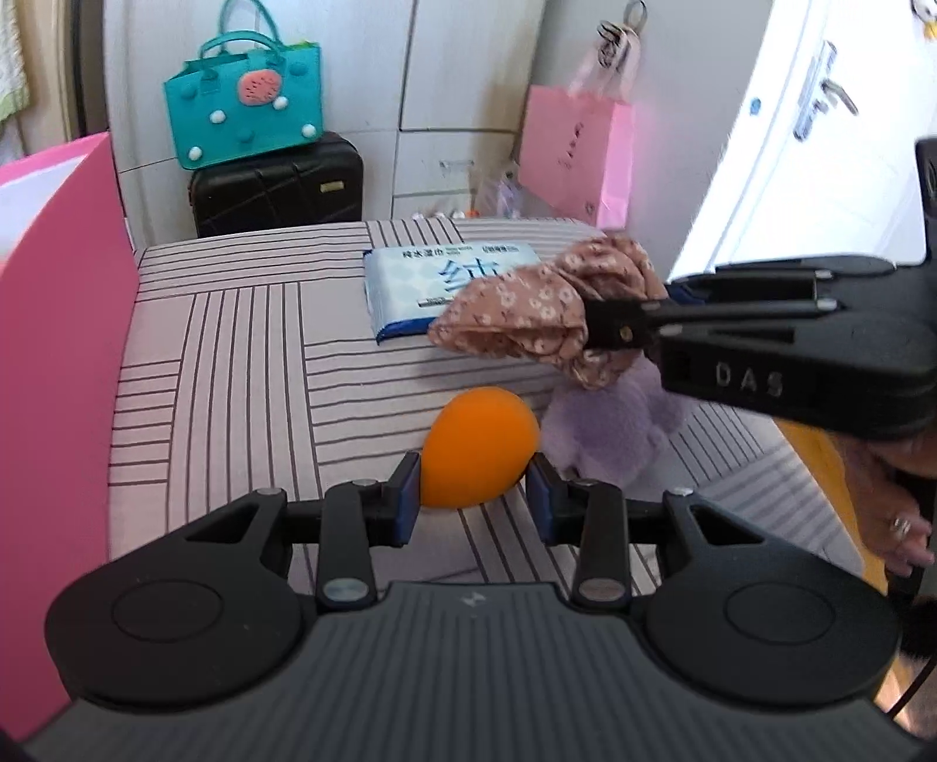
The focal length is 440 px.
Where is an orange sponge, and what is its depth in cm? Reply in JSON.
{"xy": [483, 440], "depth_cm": 14.0}
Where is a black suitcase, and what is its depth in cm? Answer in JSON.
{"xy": [314, 183], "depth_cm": 75.8}
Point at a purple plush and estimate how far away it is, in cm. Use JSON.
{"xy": [609, 432], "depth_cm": 19.7}
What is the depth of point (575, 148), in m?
0.81
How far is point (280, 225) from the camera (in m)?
0.78
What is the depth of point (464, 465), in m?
0.14
